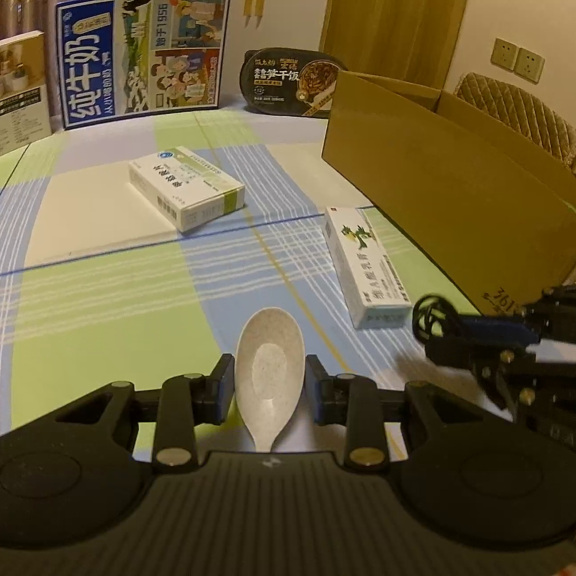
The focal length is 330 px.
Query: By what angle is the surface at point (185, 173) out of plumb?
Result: roughly 90 deg
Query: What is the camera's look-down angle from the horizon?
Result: roughly 46 deg
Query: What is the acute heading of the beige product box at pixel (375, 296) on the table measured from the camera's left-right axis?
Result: roughly 79 deg
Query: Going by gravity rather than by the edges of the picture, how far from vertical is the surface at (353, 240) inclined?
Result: roughly 87 deg
